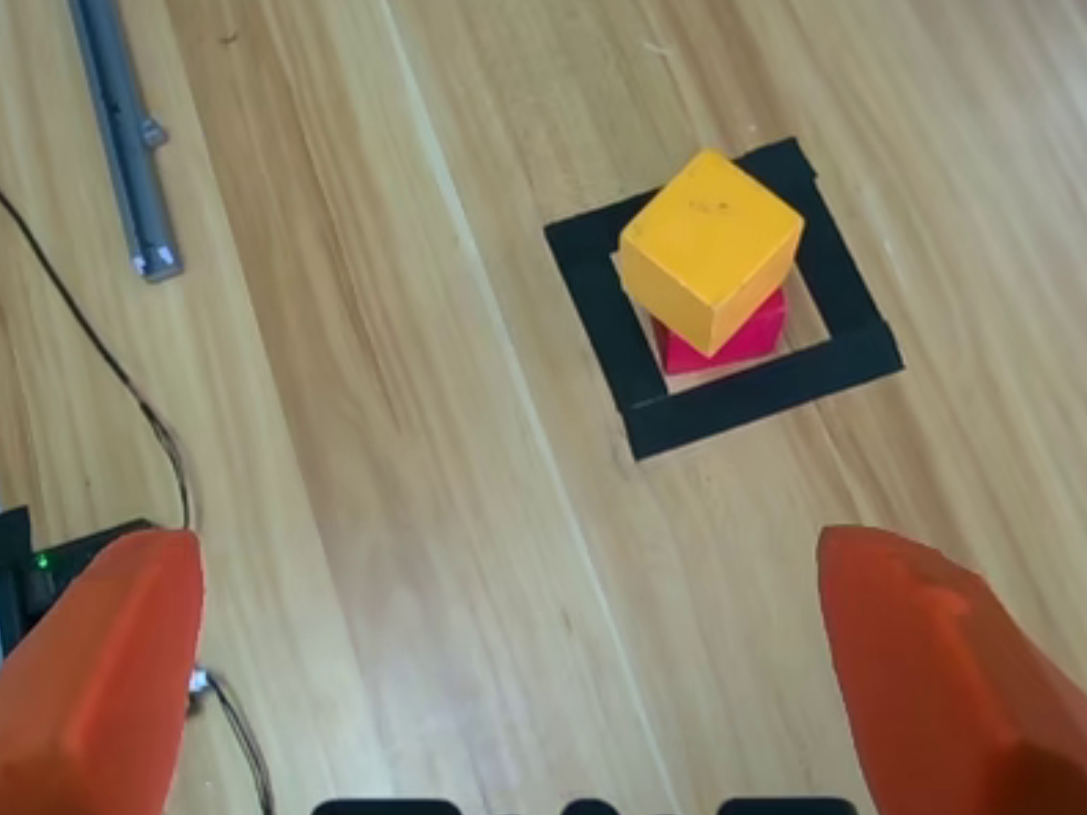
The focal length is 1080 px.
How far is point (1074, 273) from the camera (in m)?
0.385
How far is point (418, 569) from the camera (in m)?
0.394
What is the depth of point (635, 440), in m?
0.394
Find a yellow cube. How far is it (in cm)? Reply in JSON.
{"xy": [709, 248], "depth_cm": 32.3}
